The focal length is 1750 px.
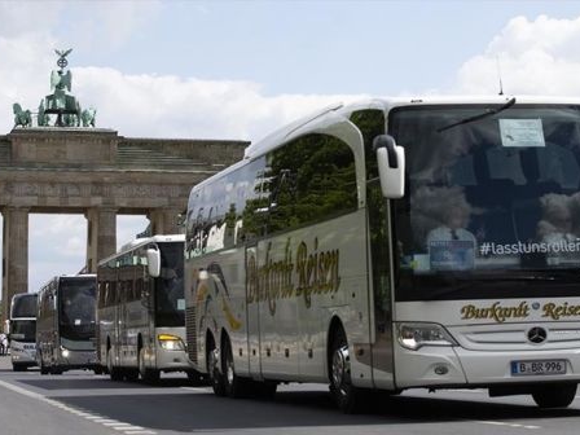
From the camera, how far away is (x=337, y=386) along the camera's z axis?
65.2 ft

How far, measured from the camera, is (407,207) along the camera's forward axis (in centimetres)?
1754

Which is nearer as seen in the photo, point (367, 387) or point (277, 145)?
point (367, 387)

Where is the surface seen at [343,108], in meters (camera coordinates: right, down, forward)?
(0.60, -1.22, 19.53)

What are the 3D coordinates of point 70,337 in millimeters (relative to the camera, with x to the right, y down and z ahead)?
(-6459, 3525, 51350)

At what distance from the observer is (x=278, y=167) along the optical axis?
2230 cm

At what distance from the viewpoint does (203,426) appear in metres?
18.8

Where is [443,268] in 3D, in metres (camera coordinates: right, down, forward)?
(1.52, 0.51, 17.38)

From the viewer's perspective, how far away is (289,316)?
71.5ft

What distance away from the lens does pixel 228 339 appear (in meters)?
26.1

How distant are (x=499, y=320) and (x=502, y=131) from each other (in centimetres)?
196

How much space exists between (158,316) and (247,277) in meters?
11.3

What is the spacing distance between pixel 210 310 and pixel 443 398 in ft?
14.4

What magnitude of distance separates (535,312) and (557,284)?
36 cm

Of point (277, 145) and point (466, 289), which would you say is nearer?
point (466, 289)

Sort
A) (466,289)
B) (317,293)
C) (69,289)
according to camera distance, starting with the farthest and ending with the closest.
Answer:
(69,289) > (317,293) > (466,289)

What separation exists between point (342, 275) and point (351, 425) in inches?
83.3

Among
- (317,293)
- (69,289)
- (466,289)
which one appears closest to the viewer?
(466,289)

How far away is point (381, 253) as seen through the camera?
17803 millimetres

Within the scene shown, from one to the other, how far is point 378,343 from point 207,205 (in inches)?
403

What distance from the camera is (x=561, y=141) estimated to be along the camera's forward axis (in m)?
17.9

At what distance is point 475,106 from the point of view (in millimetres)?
17932

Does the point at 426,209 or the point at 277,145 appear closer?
the point at 426,209
